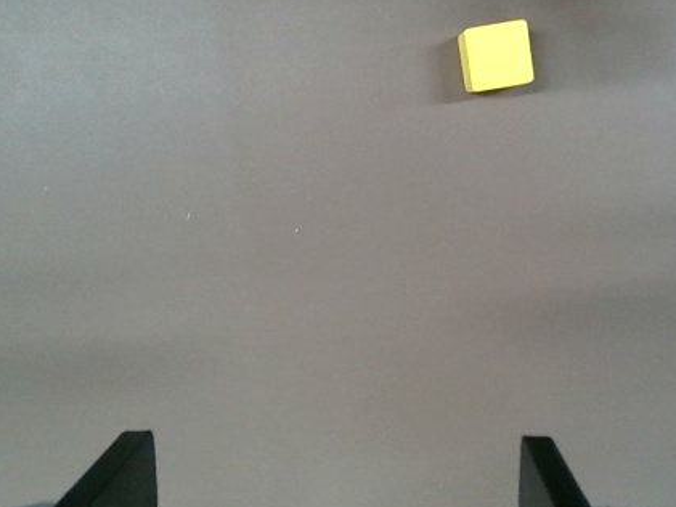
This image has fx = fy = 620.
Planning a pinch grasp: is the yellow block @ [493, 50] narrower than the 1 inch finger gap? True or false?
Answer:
false
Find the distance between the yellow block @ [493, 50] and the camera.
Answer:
approx. 19 inches
